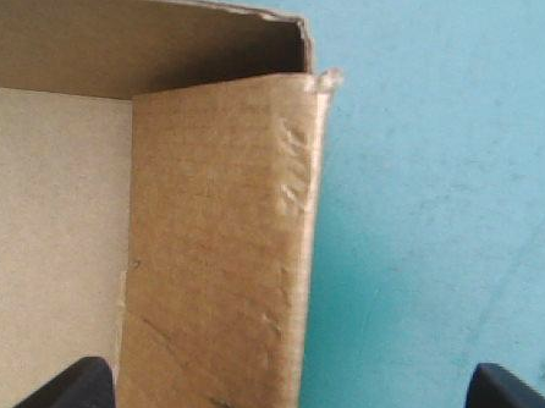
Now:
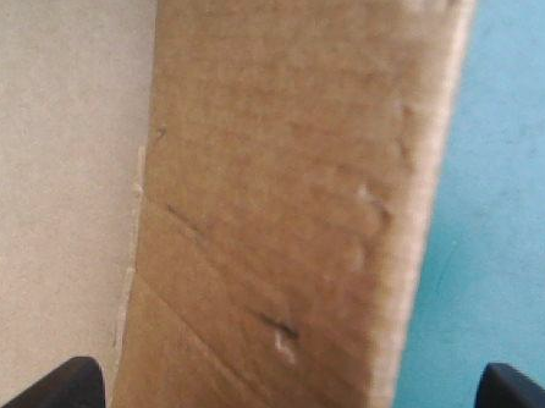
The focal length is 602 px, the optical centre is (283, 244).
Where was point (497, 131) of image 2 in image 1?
[403, 205]
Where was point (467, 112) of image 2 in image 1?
[380, 191]
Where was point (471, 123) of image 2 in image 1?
[383, 199]
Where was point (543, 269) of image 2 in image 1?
[445, 311]
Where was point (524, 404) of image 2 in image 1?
on the gripper
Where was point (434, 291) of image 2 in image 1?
[363, 331]
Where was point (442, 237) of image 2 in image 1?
[367, 287]
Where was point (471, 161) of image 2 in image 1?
[385, 228]
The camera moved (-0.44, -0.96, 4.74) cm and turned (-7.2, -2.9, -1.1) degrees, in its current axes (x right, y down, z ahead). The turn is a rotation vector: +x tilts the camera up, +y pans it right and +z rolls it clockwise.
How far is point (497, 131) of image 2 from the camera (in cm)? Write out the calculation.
Same point in image 1: (403, 205)
Lens distortion: small
Without the rotation = (403, 205) rotated by (7.2, 2.9, 1.1) degrees = (439, 130)
Shift in x = 439 − 497 = -58 px
Pixels from centre = 439 − 283 = 156 px
Depth = (focal length × move right − pixels from centre × move ahead) / shift = (602 × (-0.44) − 156 × 4.74) / (-58) = (-264.88 − 739.44) / (-58) = -1004.32 / (-58) = 17.3 cm
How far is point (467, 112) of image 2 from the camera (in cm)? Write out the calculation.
Same point in image 1: (380, 191)
Lens distortion: small
Without the rotation = (380, 191) rotated by (7.2, 2.9, 1.1) degrees = (416, 115)
Shift in x = 416 − 467 = -51 px
Pixels from centre = 416 − 283 = 133 px
Depth = (focal length × move right − pixels from centre × move ahead) / shift = (602 × (-0.44) − 133 × 4.74) / (-51) = (-264.88 − 630.42) / (-51) = -895.3 / (-51) = 17.6 cm
